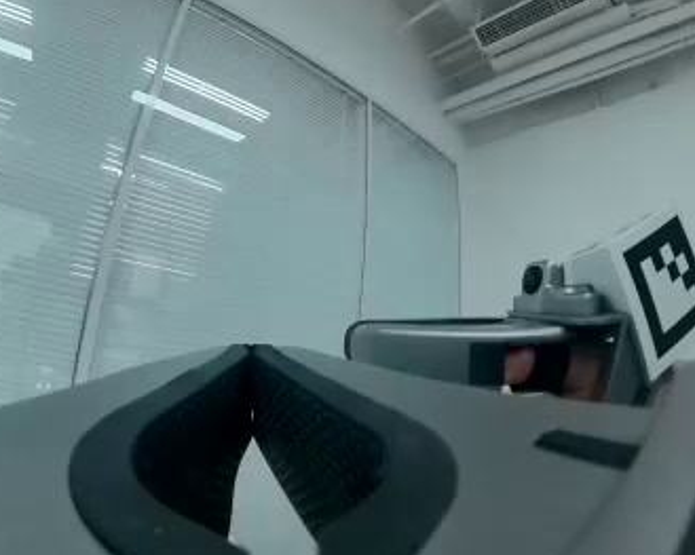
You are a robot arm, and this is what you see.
Q1. Depth estimate for point (53, 134), please. [m] Round it. Tell me briefly.
A1. 0.58 m from the camera.

Q2. How far apart are point (119, 68) and point (486, 138) in real space, point to point (m)? Round it. Tell me briefly.
A2. My estimate is 2.77 m.

Q3. Give the depth of point (385, 142) relative to the camera. [m] Round it. Tell me briefly.
A3. About 1.75 m.

Q4. Tell me how far into the scene point (486, 138) sits, measured from the camera. [m] Round it. Tell me briefly.
A4. About 2.60 m.

